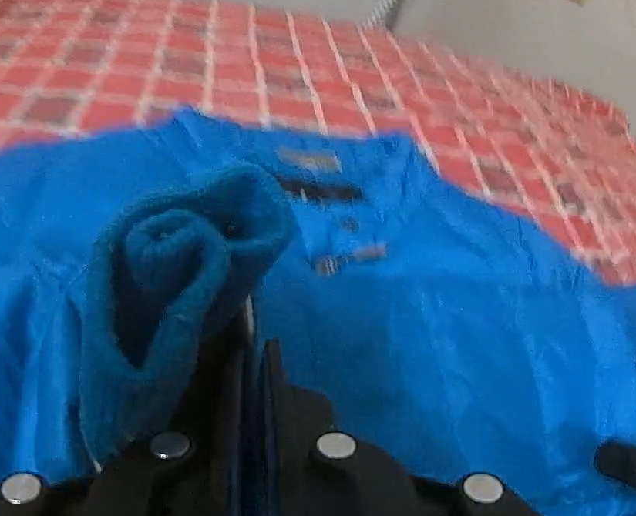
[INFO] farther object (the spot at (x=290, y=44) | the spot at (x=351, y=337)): The spot at (x=290, y=44)
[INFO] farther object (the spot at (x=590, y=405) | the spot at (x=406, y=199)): The spot at (x=406, y=199)
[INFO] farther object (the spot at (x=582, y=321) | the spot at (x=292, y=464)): The spot at (x=582, y=321)
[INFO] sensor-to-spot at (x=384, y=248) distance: 284 millimeters
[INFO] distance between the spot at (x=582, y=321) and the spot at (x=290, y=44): 393 millimeters
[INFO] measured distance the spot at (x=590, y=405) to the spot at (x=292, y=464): 255 millimeters
